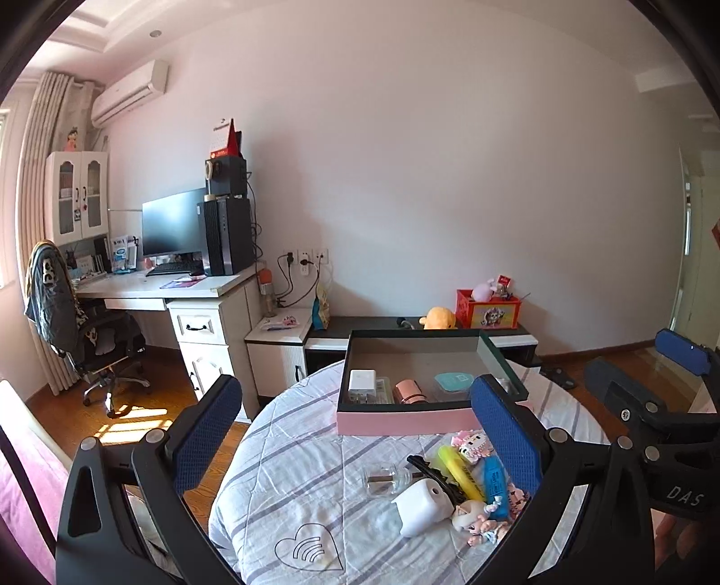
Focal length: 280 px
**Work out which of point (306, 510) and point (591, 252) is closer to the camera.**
Point (306, 510).

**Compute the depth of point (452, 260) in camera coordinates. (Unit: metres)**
1.45 m.

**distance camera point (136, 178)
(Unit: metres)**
1.40 m.

